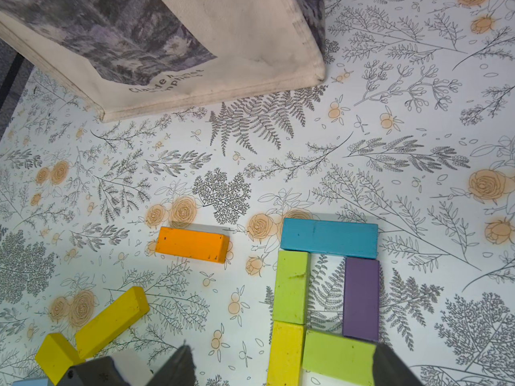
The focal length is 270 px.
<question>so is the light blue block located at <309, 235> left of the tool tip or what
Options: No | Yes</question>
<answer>No</answer>
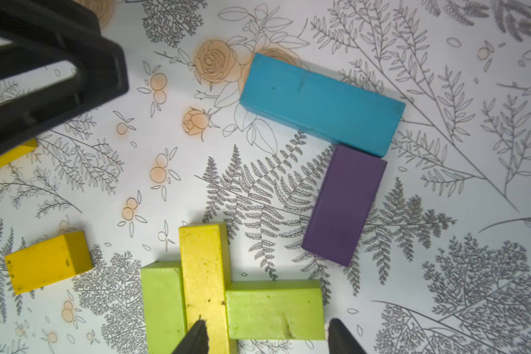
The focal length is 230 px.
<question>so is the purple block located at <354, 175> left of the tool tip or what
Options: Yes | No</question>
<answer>No</answer>
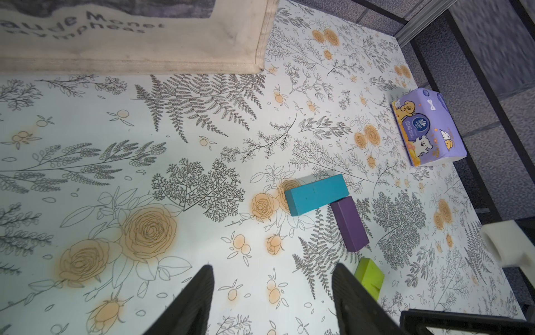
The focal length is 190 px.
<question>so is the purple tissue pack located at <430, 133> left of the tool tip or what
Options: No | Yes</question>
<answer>No</answer>
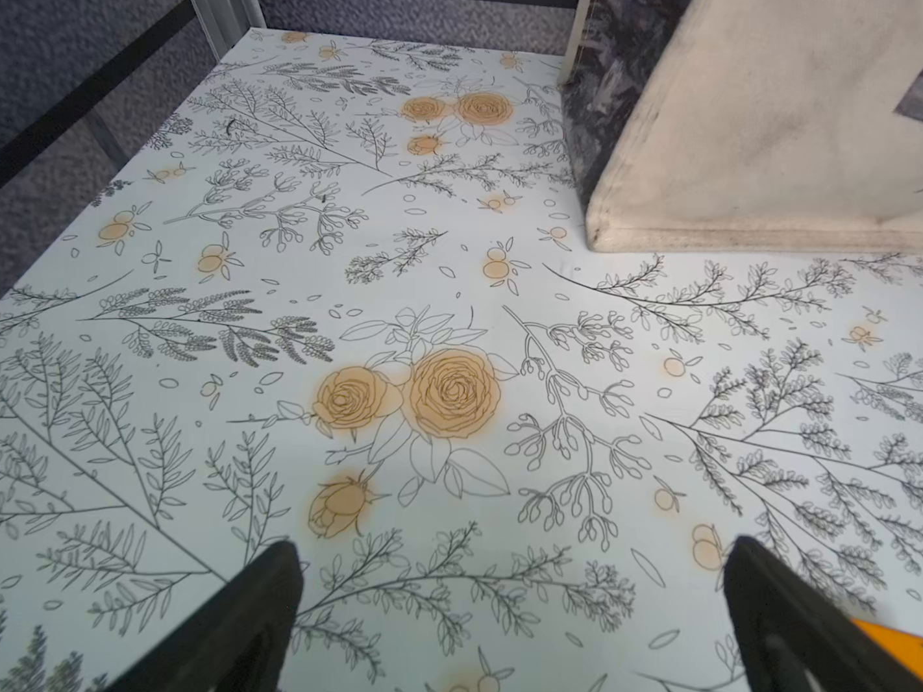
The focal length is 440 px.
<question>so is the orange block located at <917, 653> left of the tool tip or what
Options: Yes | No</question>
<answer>No</answer>
